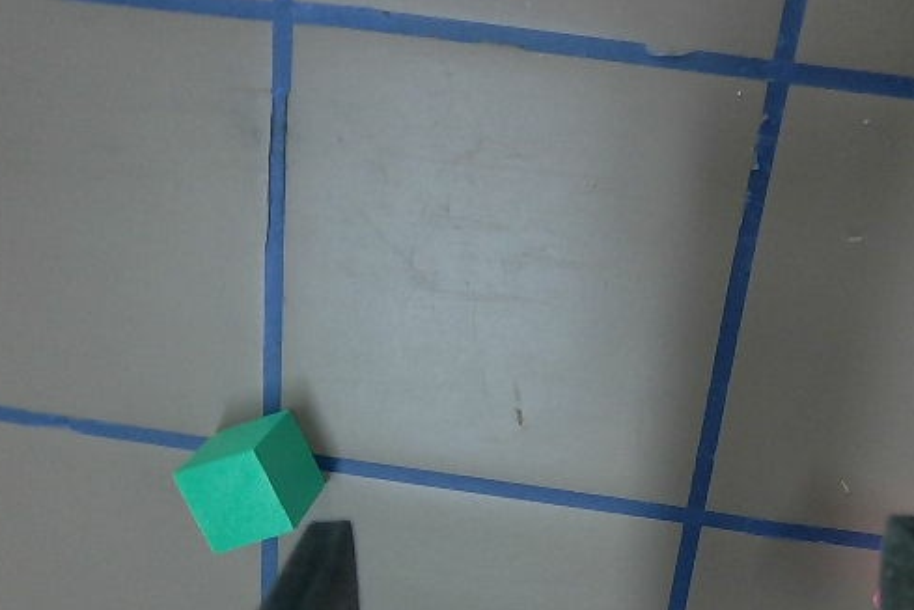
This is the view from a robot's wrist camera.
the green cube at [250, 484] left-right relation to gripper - Left
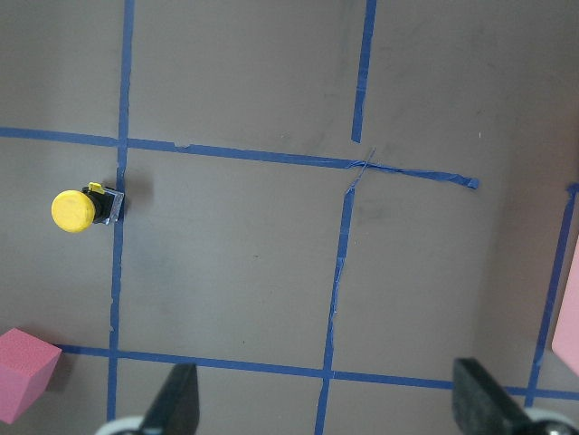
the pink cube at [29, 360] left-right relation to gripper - Left
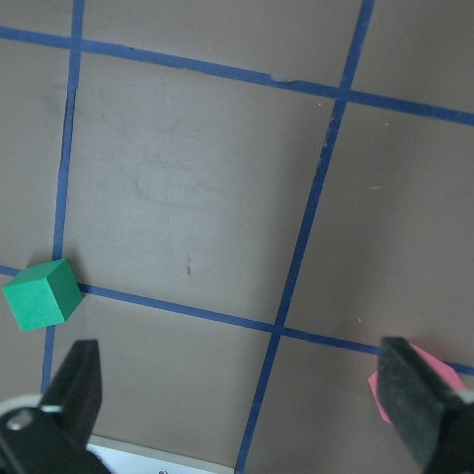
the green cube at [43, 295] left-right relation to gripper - Left
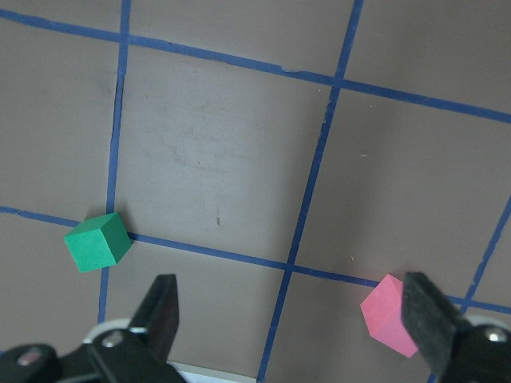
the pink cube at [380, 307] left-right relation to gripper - Right
